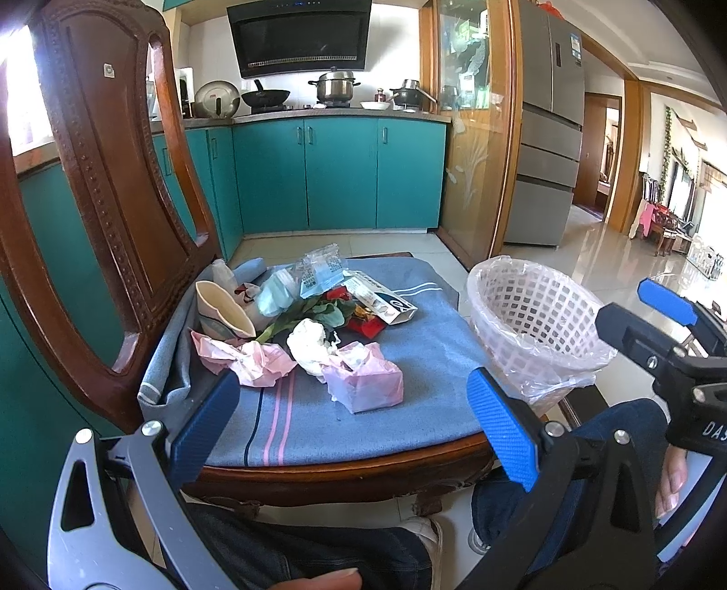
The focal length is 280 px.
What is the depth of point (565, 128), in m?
1.210
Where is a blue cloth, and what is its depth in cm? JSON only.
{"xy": [422, 372], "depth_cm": 31.6}
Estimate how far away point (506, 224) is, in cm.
131.7
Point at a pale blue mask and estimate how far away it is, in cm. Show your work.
Location: (277, 295)
Opposite edges: (259, 311), (293, 276)
Span in pixels = √((293 - 259)² + (311 - 276)²) = 49 px
Real span ≈ 5.9 cm
Depth = focal length · real span / span in pixels = 280 · 5.9 / 49 = 33.7 cm
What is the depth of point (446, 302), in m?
0.419
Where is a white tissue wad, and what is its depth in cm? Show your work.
Location: (311, 345)
Opposite edges: (294, 360), (329, 344)
Span in pixels = √((329 - 294)² + (360 - 344)²) = 38 px
Real span ≈ 4.4 cm
Depth = focal length · real span / span in pixels = 280 · 4.4 / 38 = 32.4 cm
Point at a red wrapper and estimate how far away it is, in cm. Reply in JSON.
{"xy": [364, 326], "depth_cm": 35.8}
